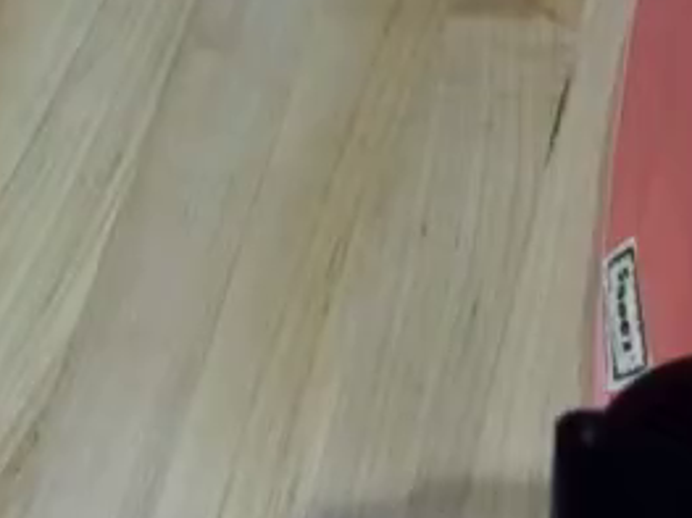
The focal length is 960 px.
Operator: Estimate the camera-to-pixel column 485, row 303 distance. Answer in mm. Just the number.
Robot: 294
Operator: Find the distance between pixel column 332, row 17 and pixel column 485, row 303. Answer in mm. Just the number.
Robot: 120
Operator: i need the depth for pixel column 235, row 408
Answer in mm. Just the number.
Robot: 306
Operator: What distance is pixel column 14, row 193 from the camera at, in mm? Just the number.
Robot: 354
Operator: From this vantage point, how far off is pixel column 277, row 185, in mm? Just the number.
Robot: 328
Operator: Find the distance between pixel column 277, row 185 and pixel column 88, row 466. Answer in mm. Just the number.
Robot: 106
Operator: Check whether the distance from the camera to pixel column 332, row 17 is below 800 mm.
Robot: Yes
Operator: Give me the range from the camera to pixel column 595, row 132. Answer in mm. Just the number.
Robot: 303
